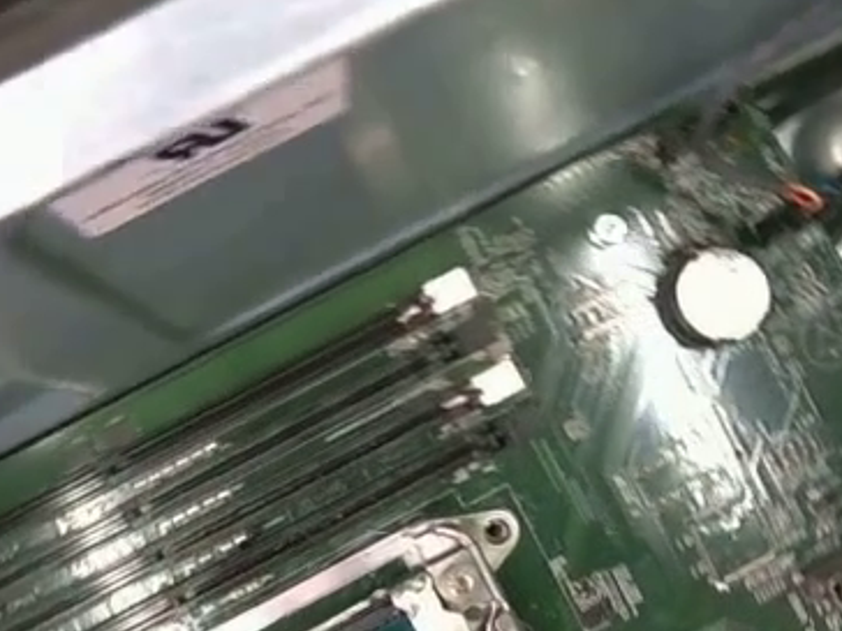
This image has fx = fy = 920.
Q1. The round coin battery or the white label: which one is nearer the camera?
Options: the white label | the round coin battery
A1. the white label

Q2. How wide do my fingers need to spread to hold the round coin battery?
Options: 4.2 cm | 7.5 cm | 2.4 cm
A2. 2.4 cm

